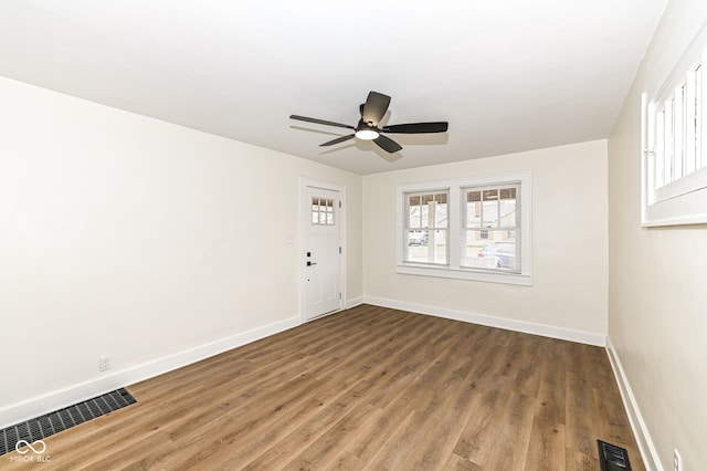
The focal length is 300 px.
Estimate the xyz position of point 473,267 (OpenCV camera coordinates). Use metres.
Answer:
(1.89, 0.50, 4.81)

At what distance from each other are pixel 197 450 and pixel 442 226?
4347 mm

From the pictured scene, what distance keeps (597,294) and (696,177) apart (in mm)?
3186

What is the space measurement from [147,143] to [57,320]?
1.73m

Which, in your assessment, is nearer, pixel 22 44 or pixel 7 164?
pixel 22 44

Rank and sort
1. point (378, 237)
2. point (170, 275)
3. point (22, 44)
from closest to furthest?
point (22, 44) → point (170, 275) → point (378, 237)

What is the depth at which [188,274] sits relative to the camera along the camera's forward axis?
332cm

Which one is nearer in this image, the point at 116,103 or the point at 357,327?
the point at 116,103

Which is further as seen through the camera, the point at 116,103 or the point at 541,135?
the point at 541,135

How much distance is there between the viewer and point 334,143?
2.99 metres

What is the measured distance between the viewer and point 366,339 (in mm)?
3982

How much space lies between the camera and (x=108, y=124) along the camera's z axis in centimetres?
276

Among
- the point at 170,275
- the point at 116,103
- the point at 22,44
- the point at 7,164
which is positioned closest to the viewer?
the point at 22,44

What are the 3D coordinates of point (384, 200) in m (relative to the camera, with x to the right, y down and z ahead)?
(0.59, -0.65, 5.67)

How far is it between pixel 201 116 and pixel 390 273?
390cm

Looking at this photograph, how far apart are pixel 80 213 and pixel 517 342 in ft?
16.0

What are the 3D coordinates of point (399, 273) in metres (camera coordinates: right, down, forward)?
(0.83, 0.69, 5.53)

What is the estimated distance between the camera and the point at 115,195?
2.80 meters

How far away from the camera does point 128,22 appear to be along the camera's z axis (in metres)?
1.69

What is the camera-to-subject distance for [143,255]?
2979 millimetres

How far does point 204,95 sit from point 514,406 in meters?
3.62

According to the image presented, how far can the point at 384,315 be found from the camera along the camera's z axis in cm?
509

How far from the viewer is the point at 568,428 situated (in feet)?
7.22
